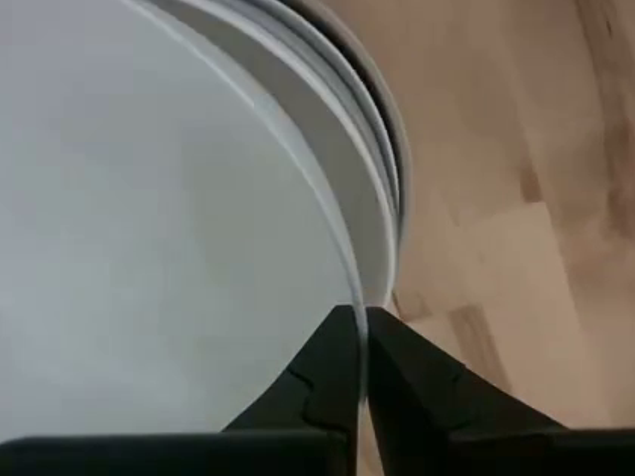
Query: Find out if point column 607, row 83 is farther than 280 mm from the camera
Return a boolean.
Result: False
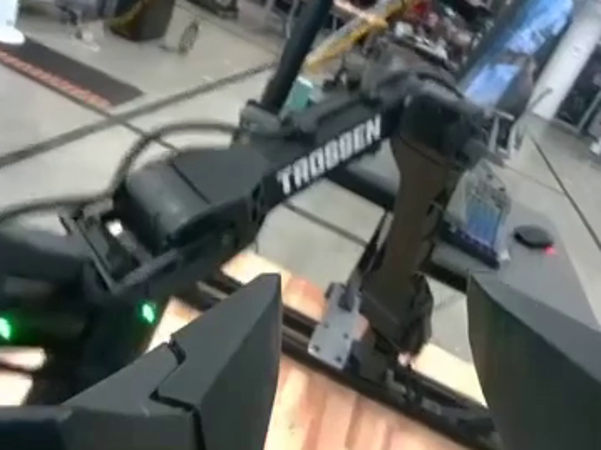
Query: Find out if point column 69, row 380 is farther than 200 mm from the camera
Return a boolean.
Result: True
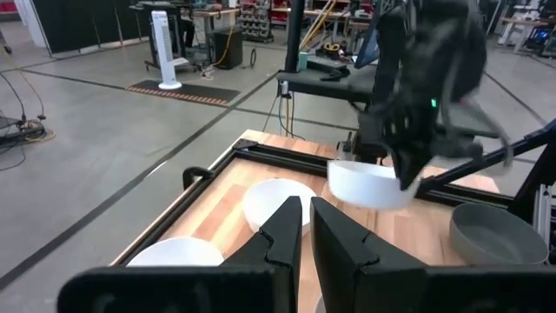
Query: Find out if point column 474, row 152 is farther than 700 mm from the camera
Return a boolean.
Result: False
